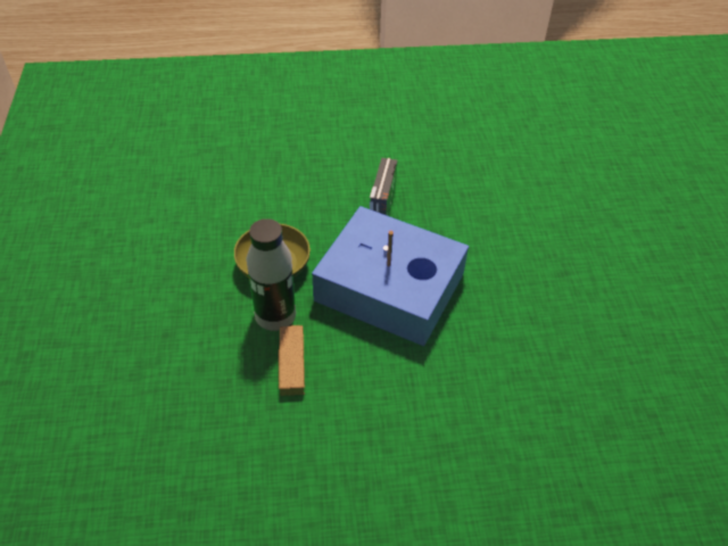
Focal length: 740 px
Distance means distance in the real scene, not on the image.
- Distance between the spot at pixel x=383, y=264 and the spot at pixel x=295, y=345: 12.6 cm
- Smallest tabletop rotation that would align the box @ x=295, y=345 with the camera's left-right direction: 86°
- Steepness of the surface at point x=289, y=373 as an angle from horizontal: 0°
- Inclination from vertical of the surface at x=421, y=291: 90°
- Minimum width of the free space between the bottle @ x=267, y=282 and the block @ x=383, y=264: 2.2 cm
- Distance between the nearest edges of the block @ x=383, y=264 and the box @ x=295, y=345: 4.3 cm
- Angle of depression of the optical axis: 50°
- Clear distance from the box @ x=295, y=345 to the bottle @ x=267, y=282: 0.6 cm
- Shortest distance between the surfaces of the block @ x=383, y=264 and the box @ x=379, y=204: 2.1 cm
